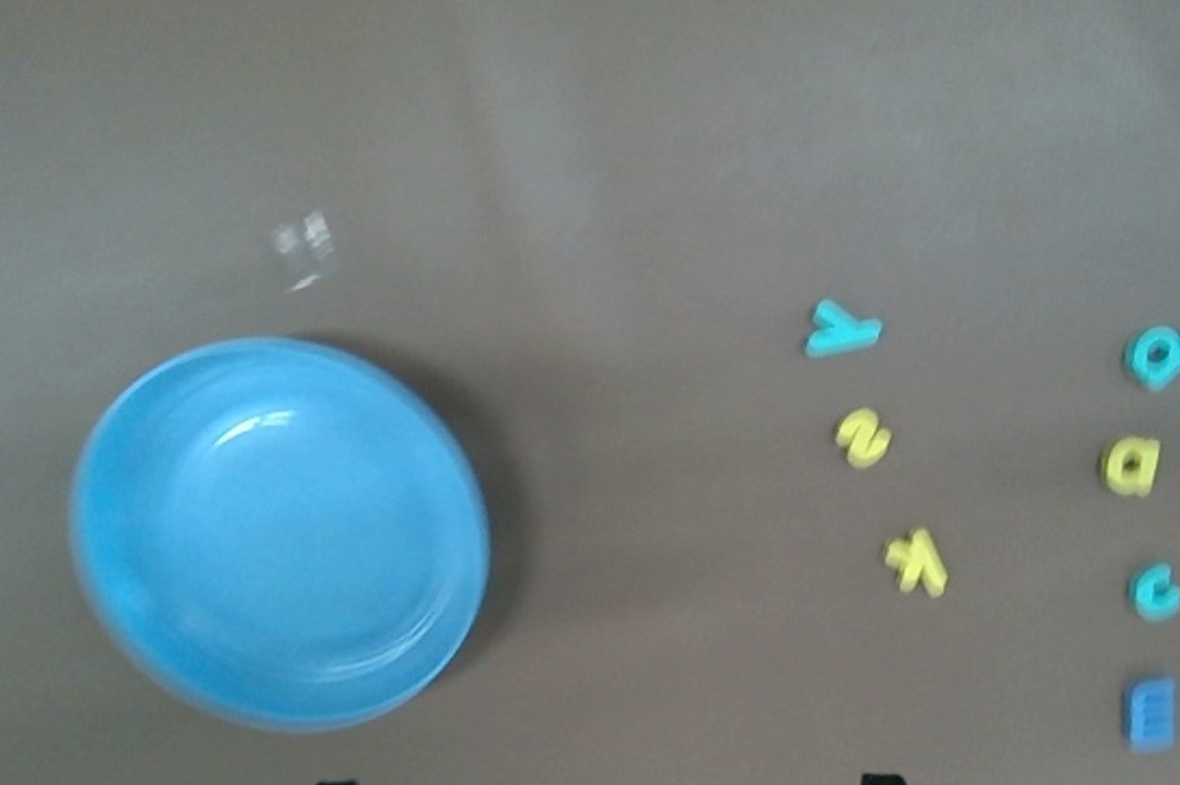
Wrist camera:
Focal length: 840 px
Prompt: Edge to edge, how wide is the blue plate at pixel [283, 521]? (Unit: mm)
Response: 198 mm

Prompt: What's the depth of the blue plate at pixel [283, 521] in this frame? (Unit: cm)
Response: 42.5 cm

